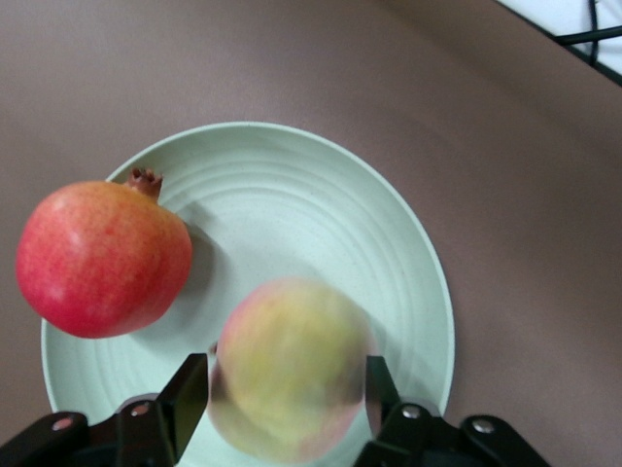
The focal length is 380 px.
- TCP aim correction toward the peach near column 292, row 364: Right by 0.3 centimetres and up by 1.5 centimetres
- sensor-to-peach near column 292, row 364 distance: 13.9 centimetres
